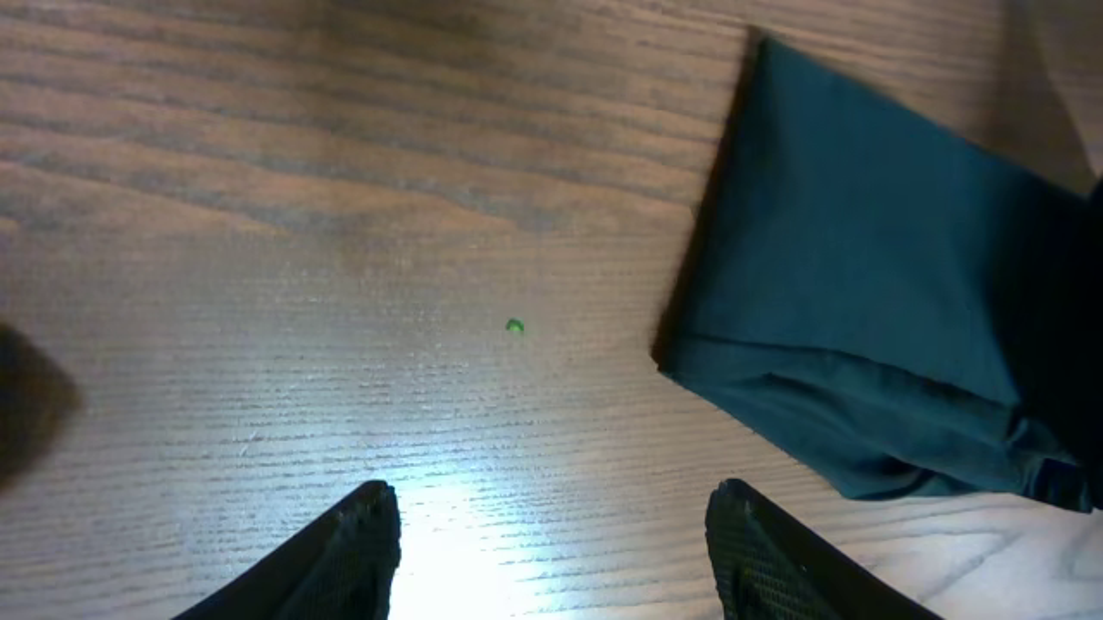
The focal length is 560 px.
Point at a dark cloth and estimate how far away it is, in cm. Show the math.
Position in the image: (886, 333)
Edge pixels: (827, 478), (990, 155)
Span in pixels = √((990 − 827)² + (478 − 155)²) = 362 px
Real span ≈ 19.1 cm
Depth = focal length × real span ÷ span in pixels = 560 × 19.1 ÷ 362 = 29.5 cm
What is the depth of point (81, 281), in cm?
18.2
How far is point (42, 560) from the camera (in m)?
0.19
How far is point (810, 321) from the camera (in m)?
0.27
